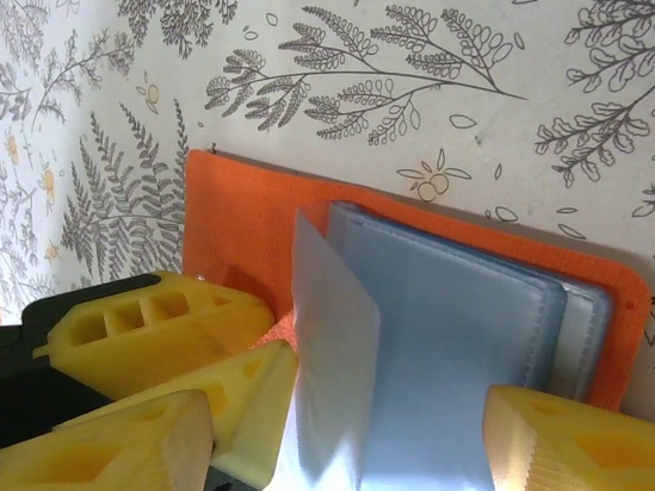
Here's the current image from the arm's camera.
<question>What distance is the grey-blue pockets at (458, 341) from the camera at, in centimetres?</question>
<answer>10.7</answer>
<question>camera to the spot at pixel (463, 378) distance pls
(in centimetres)</question>
<answer>10.8</answer>
<question>please estimate depth for the spot at pixel (358, 371)
(in centimetres)</question>
<answer>12.0</answer>
<question>Work out how far the spot at pixel (26, 310) is from the camera's viewpoint. (in centimetres)</question>
<answer>13.9</answer>
